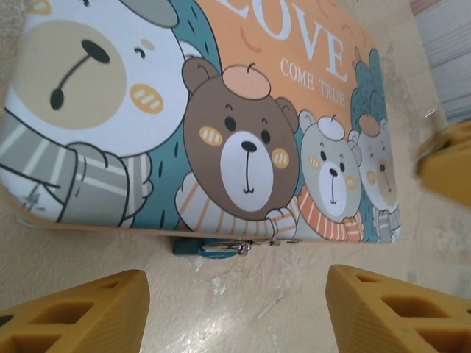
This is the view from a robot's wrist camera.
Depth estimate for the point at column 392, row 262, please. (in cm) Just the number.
28.9

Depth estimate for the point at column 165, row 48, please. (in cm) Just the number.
8.3

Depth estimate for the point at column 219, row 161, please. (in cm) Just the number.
8.6

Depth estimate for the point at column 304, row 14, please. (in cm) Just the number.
13.4

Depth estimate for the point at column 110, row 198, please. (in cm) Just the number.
6.5

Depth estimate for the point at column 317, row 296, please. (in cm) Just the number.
21.1

